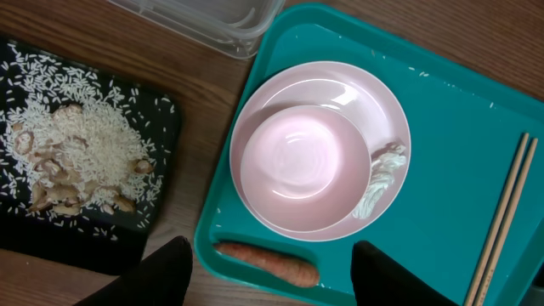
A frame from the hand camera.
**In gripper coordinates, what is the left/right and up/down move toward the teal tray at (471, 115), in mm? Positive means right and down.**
[223, 24]

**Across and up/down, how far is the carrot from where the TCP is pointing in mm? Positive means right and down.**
[17, 174]

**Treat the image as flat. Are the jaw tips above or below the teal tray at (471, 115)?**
Below

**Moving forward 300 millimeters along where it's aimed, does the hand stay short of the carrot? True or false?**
False

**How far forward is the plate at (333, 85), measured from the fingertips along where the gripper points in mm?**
203

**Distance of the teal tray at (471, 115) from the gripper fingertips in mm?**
317

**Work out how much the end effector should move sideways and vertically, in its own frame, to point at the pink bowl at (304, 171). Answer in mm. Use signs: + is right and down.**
[34, 74]

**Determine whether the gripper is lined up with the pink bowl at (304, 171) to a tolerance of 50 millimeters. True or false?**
False

